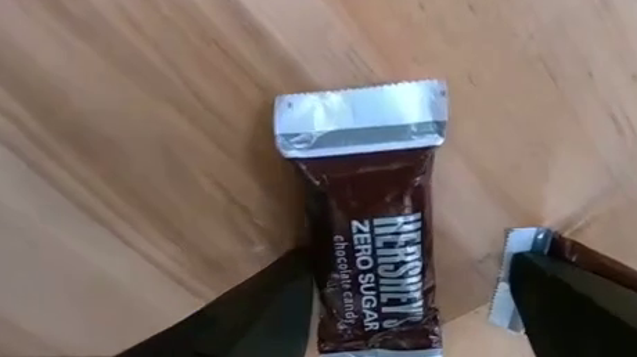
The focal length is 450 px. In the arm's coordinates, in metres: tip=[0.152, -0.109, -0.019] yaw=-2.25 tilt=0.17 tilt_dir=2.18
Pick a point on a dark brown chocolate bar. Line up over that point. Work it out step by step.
Dark brown chocolate bar: at (371, 251)
Spot straight below the gripper: (422, 264)
Gap right in the picture ≈ -0.012 m
Gap up in the picture ≈ 0.013 m
Picture right, in the arm's axes = (cos(yaw), sin(yaw)) = (cos(-2.25), sin(-2.25)) = (-0.628, -0.778)
Picture up, in the arm's axes = (-sin(yaw), cos(yaw)) = (0.778, -0.628)
Move = gap right × picture right + gap up × picture up = -0.012 × (-0.628, -0.778) + 0.013 × (0.778, -0.628) = (0.018, 0.001) m
New position = tip + move = (0.152, -0.109) + (0.018, 0.001) = (0.170, -0.108) m
Distance to move = √(0.018² + 0.001²) = 0.018 m
Lined up already (within 0.02 m)? 0.018 < 0.02, so yes
